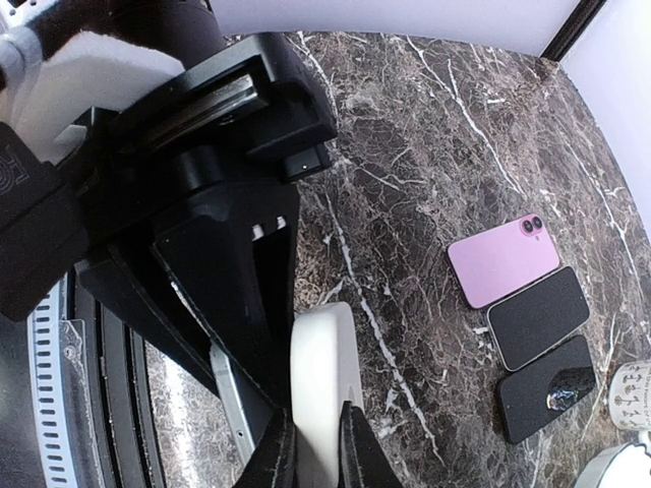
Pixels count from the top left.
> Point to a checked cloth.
no checked cloth in view
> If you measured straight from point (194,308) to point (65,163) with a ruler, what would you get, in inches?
2.1 inches
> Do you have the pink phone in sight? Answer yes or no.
yes
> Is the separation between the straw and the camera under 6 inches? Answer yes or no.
no straw in this image
